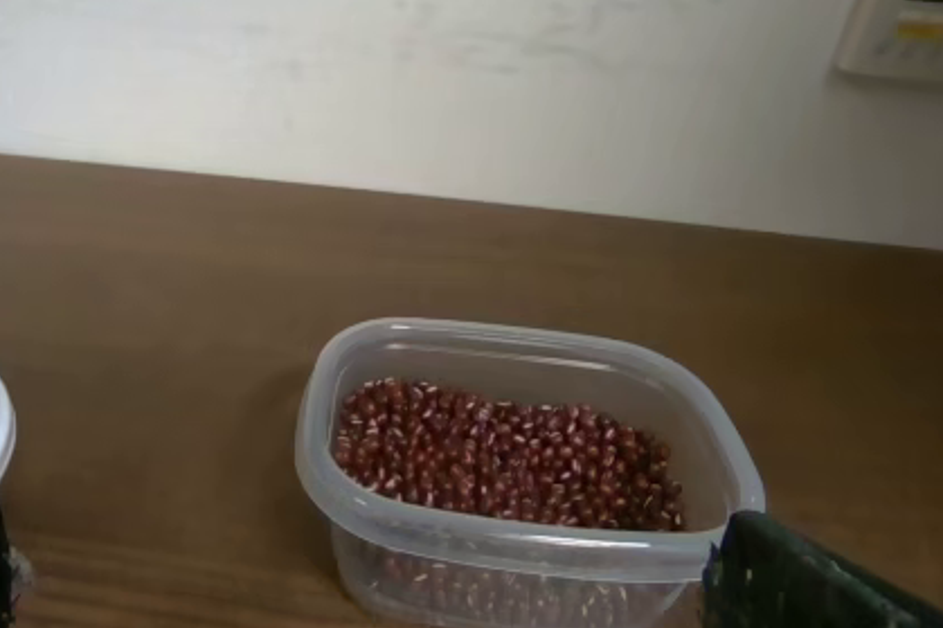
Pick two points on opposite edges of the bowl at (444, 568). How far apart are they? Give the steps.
Physical size ≈ 15.8 cm
Opposite edges: (296, 459), (764, 507)
Size in the image = √((764 − 296)² + (507 − 459)²) = 470 px
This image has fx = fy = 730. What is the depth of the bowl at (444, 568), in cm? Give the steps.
Depth = focal length × physical size ÷ size in the image = 730 × 15.8 ÷ 470 = 24.5 cm
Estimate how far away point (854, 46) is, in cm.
54.4
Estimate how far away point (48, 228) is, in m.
0.519
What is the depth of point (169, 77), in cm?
59.0
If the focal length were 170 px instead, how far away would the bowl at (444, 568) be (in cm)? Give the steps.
Depth = focal length × physical size ÷ size in the image = 170 × 15.8 ÷ 470 = 5.7 cm
